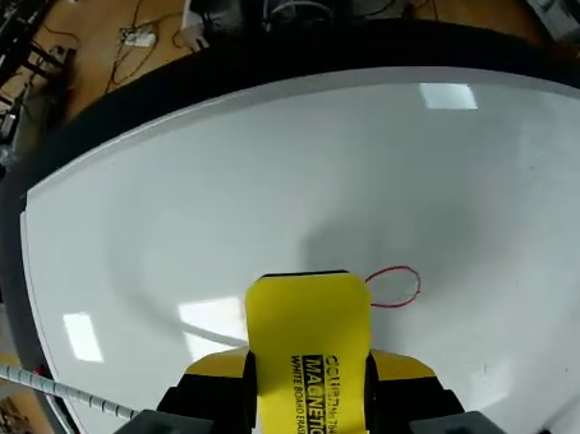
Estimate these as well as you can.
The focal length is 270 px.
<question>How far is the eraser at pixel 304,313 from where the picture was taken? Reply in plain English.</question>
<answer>The depth is 9.4 centimetres.</answer>
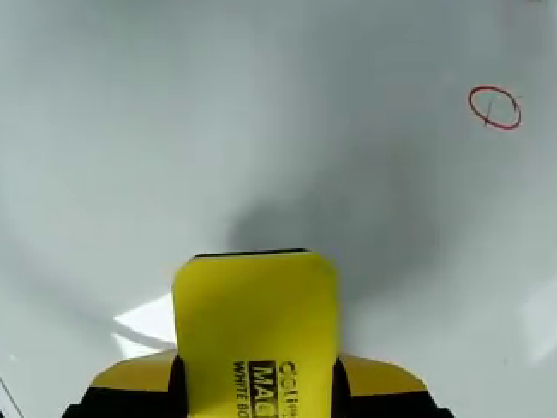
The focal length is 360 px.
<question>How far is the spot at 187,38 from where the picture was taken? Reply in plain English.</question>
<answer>The depth is 16.9 centimetres.</answer>
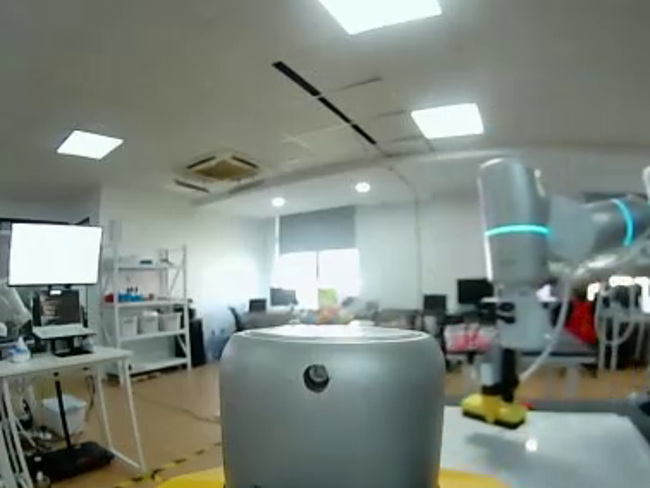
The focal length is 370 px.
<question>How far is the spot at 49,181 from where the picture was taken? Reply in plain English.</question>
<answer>The depth is 374.7 centimetres.</answer>
